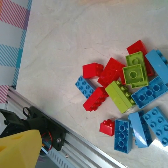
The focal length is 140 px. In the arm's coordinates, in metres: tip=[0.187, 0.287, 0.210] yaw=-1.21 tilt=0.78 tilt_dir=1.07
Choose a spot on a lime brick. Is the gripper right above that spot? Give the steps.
Lime brick: at (120, 95)
Going straight down, the gripper lands at: (159, 112)
Error right in the picture ≈ -0.070 m
Error up in the picture ≈ 0.033 m
Picture right, in the arm's axes = (cos(yaw), sin(yaw)) = (cos(-1.21), sin(-1.21)) = (0.353, -0.936)
Picture up, in the arm's axes = (-sin(yaw), cos(yaw)) = (0.936, 0.353)
Move = error right * picture right + error up * picture up = -0.070 * (0.353, -0.936) + 0.033 * (0.936, 0.353) = (0.006, 0.077) m
New position = tip + move = (0.187, 0.287) + (0.006, 0.077) = (0.193, 0.364) m
Distance to move = sqrt(0.006^2 + 0.077^2) = 0.077 m
Lined up (within 0.02 m)? 0.077 >= 0.02, so no
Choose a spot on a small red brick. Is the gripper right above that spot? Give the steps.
Small red brick: at (107, 127)
Going straight down, the gripper lands at: (159, 112)
Error right in the picture ≈ -0.103 m
Error up in the picture ≈ -0.034 m
Picture right, in the arm's axes = (cos(yaw), sin(yaw)) = (cos(-1.21), sin(-1.21)) = (0.353, -0.936)
Picture up, in the arm's axes = (-sin(yaw), cos(yaw)) = (0.936, 0.353)
Move = error right * picture right + error up * picture up = -0.103 * (0.353, -0.936) + (-0.034) * (0.936, 0.353) = (-0.068, 0.084) m
New position = tip + move = (0.187, 0.287) + (-0.068, 0.084) = (0.119, 0.371) m
Distance to move = sqrt((-0.068)^2 + 0.084^2) = 0.108 m
Lined up (within 0.02 m)? 0.108 >= 0.02, so no
